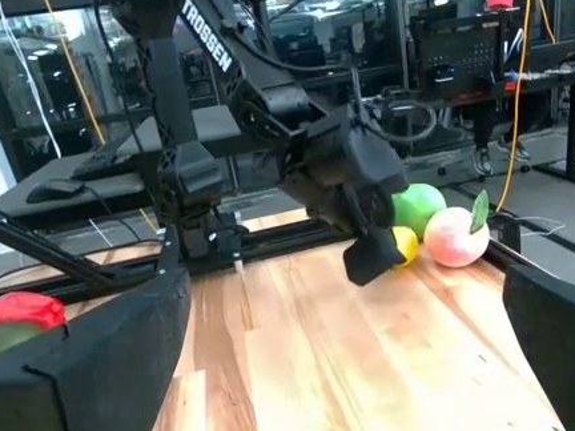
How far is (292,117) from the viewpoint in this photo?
447mm

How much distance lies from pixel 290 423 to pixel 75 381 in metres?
0.332

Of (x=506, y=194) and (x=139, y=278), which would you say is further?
(x=506, y=194)

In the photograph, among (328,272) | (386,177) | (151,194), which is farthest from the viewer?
(151,194)

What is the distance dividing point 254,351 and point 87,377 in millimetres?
407

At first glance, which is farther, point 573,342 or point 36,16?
point 36,16

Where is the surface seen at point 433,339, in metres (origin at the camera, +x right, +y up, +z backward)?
(0.145, -0.123, -0.420)

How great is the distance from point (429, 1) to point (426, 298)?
3.622 m

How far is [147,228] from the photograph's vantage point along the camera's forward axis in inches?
38.41

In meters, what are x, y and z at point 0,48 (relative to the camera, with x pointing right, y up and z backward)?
(-2.010, 1.175, -3.114)

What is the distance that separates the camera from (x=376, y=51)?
3.499m

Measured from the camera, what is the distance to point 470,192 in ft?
9.951

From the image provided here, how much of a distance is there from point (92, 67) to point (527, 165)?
3396mm

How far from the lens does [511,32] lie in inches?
87.86

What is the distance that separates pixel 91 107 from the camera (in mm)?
3306

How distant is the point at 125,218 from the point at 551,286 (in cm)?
98.3

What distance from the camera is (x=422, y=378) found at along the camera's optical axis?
377mm

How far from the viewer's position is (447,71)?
2.196 meters

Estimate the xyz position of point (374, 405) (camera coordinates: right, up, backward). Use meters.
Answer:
(0.074, -0.160, -0.361)

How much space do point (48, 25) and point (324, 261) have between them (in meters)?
3.343

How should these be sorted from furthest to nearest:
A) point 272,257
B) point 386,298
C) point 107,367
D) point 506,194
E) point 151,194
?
point 506,194 → point 151,194 → point 272,257 → point 386,298 → point 107,367

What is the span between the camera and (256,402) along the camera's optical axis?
1.276ft

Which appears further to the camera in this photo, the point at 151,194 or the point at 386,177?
the point at 151,194
